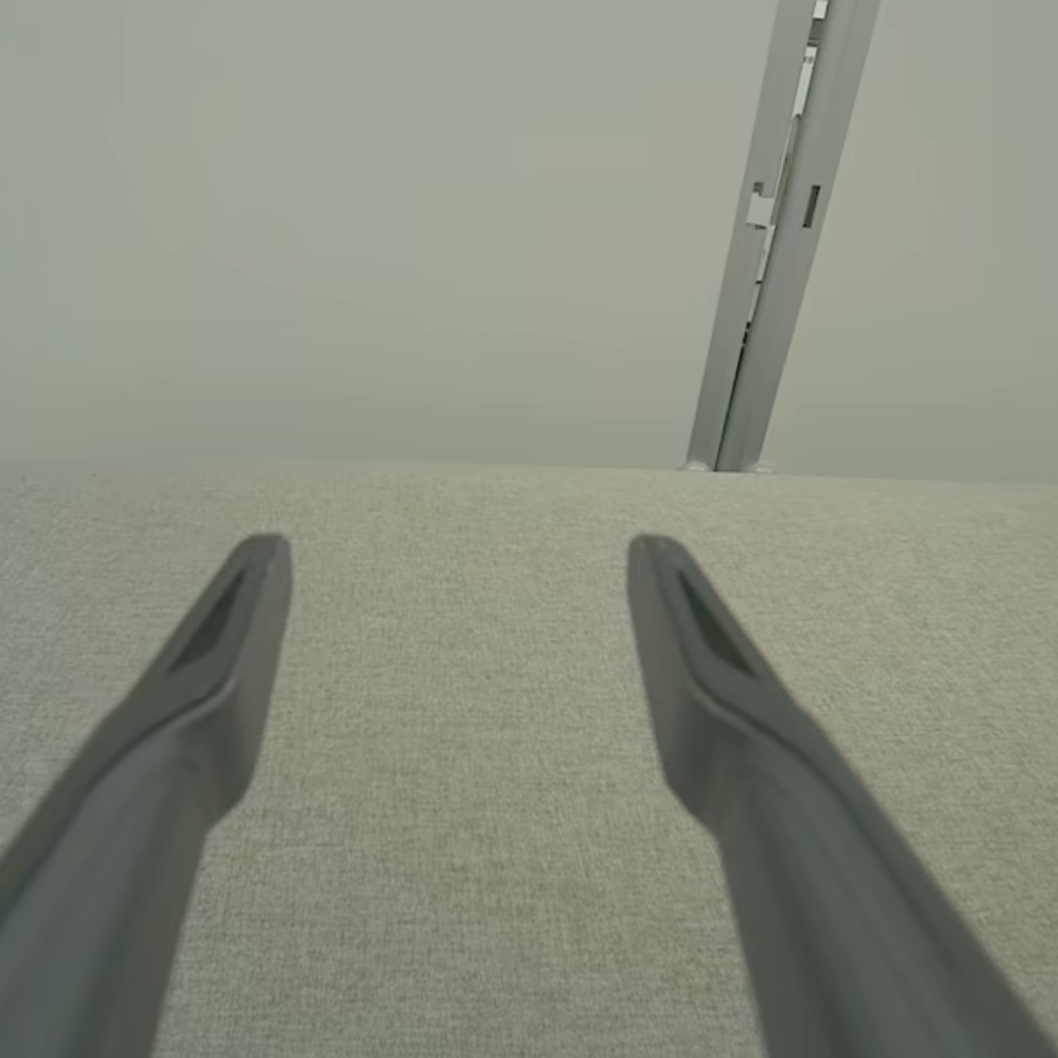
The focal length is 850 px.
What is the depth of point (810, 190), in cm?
70.7
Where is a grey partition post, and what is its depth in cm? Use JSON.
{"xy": [827, 6], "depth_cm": 64.2}
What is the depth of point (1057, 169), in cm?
69.4
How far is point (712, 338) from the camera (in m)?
0.772
